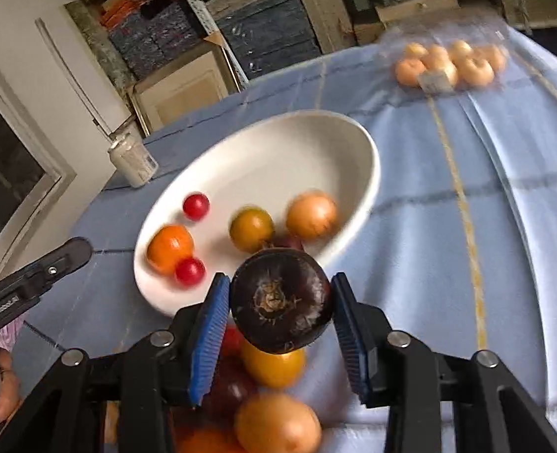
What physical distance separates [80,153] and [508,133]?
1611 millimetres

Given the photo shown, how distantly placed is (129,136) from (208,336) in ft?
1.603

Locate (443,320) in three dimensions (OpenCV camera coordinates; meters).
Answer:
(0.098, 0.058, 0.157)

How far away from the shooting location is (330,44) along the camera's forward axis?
1132mm

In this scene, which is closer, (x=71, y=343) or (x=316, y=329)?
(x=316, y=329)

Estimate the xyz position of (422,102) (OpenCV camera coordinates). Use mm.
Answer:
(168, -140, 303)

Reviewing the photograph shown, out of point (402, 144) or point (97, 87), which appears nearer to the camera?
point (402, 144)

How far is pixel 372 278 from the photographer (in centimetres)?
20.0

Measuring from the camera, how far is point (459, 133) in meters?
0.247

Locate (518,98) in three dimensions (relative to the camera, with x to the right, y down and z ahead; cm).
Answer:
(26.1, -13.3, 23.2)

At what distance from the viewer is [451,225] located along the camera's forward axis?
0.639 ft

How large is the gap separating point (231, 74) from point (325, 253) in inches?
50.33

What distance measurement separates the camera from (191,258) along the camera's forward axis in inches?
9.98

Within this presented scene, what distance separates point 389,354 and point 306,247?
6.21 inches

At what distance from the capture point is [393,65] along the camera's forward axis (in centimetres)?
34.0

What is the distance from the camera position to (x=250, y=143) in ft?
1.194

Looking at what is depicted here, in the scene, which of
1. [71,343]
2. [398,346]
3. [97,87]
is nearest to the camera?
[398,346]

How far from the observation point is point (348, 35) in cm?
108.6

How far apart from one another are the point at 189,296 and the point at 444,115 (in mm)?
308

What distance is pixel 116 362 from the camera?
7.1 centimetres

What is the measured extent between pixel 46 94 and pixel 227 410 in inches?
62.82

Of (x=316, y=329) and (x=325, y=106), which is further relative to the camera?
(x=325, y=106)

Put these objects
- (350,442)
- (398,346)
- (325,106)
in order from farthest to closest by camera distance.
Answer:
(325,106) → (350,442) → (398,346)
